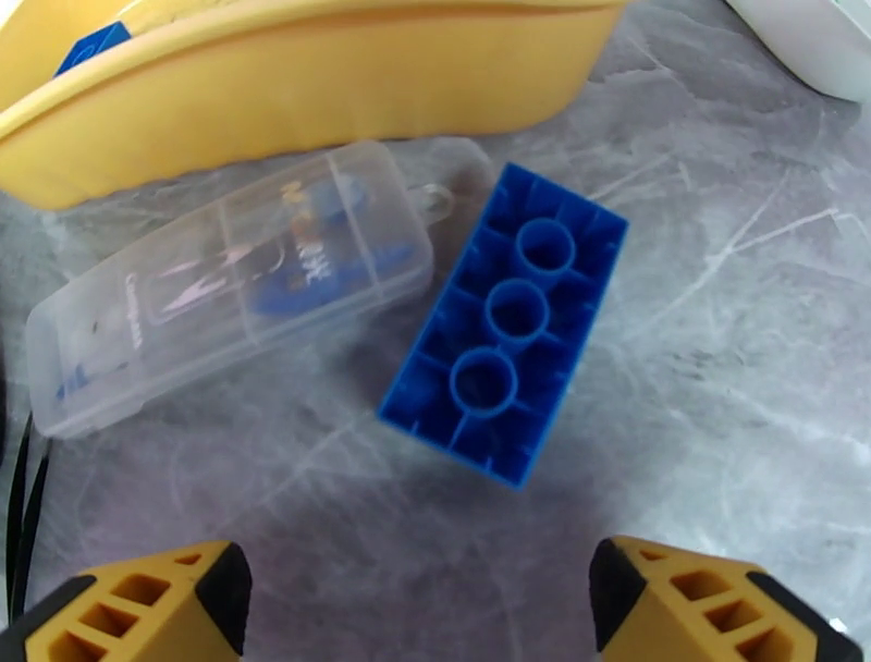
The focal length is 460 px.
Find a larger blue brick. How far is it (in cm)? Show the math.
Location: (479, 387)
Endpoints: (443, 290), (579, 358)
Size in the image = √((579 - 443)² + (358 - 290)²) = 152 px
Actual size ≈ 3.1 cm
Depth = focal length · actual size / size in the image = 460 · 3.1 / 152 = 9.4 cm
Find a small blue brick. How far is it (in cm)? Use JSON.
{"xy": [113, 35], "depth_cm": 11.7}
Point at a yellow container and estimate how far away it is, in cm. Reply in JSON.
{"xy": [243, 78], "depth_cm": 7.9}
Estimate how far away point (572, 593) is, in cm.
9.9
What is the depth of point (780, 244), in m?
0.118
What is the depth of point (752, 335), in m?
0.111
